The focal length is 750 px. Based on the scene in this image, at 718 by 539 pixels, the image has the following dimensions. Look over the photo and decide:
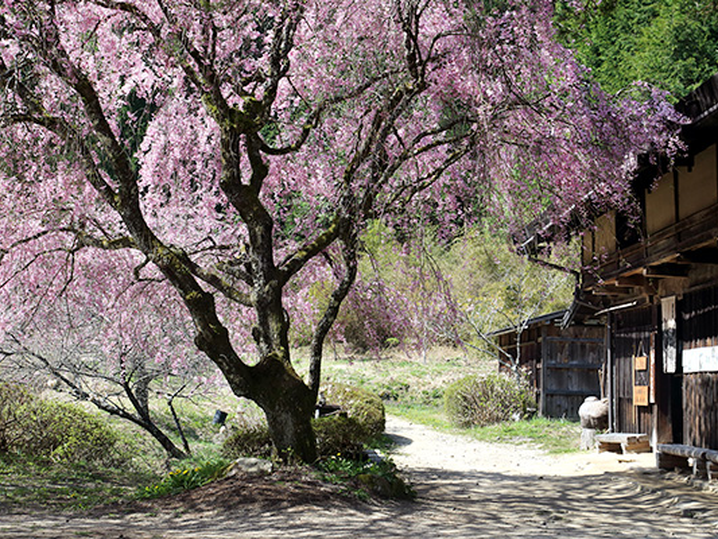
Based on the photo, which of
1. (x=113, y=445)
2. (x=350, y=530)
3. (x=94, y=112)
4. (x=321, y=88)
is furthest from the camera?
(x=113, y=445)

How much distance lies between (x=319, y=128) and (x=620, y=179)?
14.2ft

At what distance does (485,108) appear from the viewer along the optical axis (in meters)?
8.70

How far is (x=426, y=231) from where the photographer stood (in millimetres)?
11693

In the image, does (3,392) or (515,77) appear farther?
(3,392)

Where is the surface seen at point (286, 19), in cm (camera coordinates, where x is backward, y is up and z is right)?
(-989, 327, -95)

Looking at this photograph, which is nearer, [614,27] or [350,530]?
[350,530]

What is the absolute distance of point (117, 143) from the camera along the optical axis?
353 inches

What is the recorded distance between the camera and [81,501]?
9111mm

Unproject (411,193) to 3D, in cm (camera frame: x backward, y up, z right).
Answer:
(-1017, 103, 71)

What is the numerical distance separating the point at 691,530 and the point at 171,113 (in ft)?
29.2

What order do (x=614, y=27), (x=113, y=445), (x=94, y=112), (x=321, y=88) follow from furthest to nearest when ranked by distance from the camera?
(x=614, y=27) → (x=113, y=445) → (x=321, y=88) → (x=94, y=112)

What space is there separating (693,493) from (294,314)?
670 centimetres

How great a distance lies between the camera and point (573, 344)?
21093mm

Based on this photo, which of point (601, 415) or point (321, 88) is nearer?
point (321, 88)

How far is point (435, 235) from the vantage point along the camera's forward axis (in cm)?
1209

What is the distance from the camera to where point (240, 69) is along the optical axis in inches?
431

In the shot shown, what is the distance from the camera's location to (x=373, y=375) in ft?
104

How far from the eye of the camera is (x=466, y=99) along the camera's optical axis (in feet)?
32.4

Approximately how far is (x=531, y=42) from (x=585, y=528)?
546 centimetres

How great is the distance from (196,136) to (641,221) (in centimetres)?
762

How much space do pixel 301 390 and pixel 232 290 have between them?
1.69 meters

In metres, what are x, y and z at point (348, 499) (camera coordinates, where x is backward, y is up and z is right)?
(-8.25, -2.51, -0.12)
